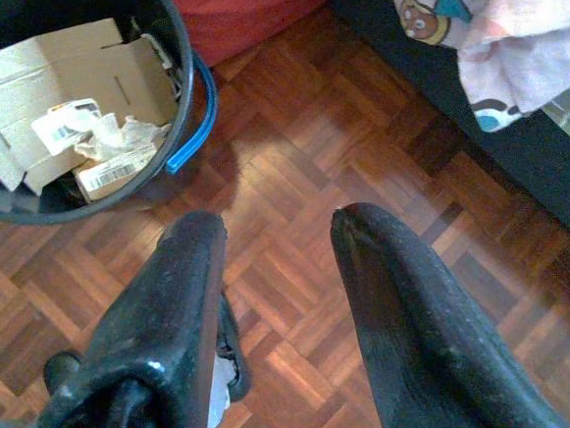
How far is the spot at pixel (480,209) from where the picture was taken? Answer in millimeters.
~709 millimeters
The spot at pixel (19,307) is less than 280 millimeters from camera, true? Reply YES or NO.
NO
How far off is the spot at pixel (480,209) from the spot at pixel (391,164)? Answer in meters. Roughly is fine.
~0.18 meters
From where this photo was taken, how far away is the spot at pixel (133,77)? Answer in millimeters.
~483 millimeters
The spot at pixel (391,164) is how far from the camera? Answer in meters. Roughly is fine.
~0.70 meters
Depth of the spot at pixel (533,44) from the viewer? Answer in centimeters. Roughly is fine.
~37 centimeters
